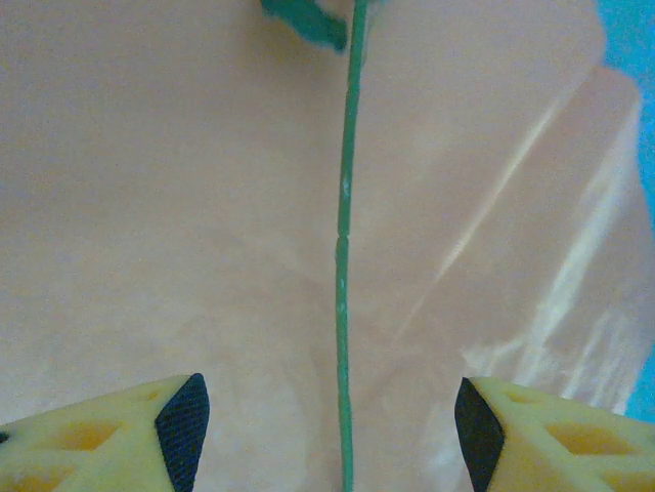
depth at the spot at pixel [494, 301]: 248 mm
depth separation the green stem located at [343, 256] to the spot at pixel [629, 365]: 180 mm
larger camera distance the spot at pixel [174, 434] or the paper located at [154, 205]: The paper located at [154, 205]
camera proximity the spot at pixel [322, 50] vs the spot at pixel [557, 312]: The spot at pixel [322, 50]
